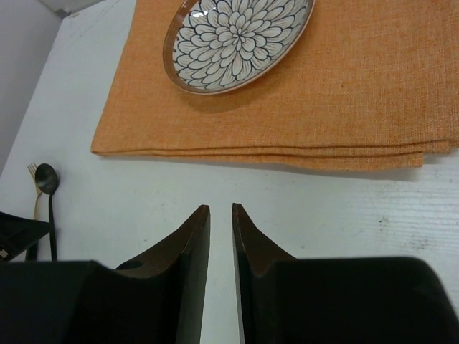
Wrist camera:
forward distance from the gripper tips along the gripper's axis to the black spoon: 0.214 m
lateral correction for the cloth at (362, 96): right
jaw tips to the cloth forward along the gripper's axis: 0.142 m
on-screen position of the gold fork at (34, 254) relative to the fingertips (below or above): below
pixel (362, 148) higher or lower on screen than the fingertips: higher
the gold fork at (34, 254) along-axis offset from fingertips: 0.110 m
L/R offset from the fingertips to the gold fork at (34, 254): left 0.309 m
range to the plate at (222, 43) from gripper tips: 0.293 m
